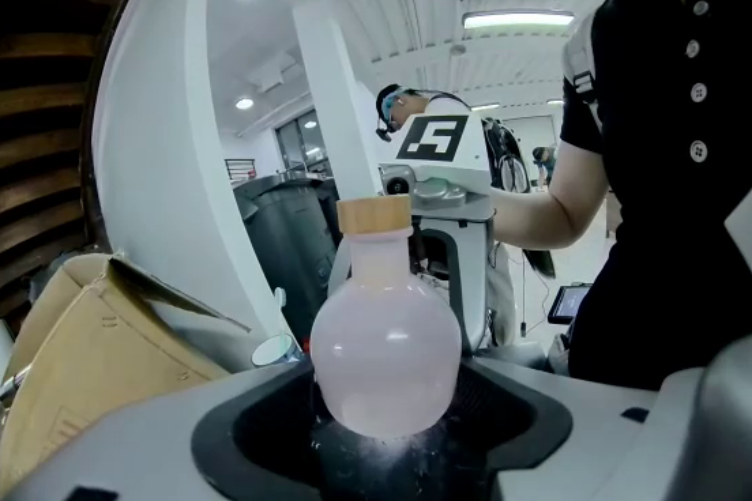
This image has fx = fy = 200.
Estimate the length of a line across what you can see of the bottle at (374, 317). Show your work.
Real size: about 5.3 cm
Edges: (316, 317), (455, 317)
Size in pixels = 455 - 316 = 139 px
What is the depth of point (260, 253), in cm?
78.1
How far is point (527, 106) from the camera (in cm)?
372.4
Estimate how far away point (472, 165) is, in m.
0.132
